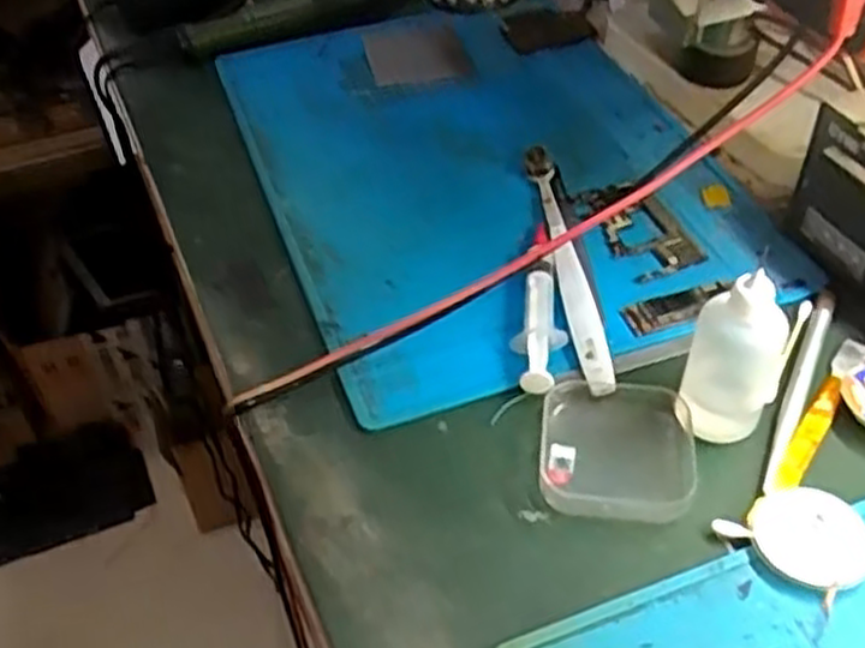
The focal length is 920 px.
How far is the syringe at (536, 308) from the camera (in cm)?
44.9
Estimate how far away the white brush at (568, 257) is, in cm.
47.4
